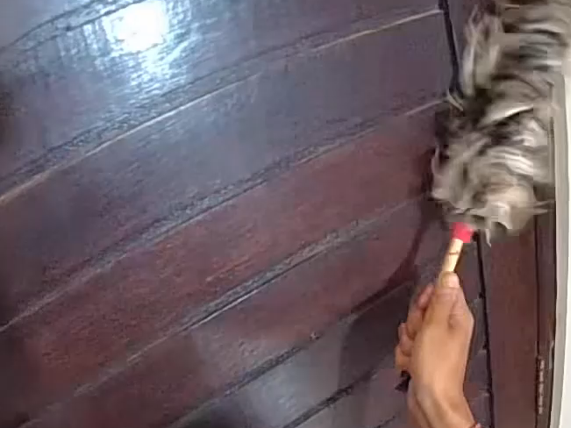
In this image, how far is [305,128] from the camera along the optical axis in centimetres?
43.7

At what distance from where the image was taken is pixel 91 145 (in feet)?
1.197

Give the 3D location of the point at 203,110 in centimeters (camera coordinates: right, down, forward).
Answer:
(-6.3, -7.8, 39.8)

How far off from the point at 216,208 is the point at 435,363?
0.738 ft

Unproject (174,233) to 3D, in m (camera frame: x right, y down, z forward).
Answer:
(-0.087, 0.014, 0.415)

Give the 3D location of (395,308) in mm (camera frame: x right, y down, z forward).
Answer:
(113, 97, 546)

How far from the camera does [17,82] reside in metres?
0.334

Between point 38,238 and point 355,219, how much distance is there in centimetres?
27.5

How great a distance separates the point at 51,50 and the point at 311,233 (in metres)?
0.267

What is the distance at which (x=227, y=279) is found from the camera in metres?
0.448

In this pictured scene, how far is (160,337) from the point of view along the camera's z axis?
0.435m

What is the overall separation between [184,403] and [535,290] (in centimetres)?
46.6

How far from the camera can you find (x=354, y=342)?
0.540 metres

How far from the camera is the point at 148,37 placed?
36.2 centimetres

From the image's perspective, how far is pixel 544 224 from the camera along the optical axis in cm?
61.0

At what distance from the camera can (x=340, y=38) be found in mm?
431
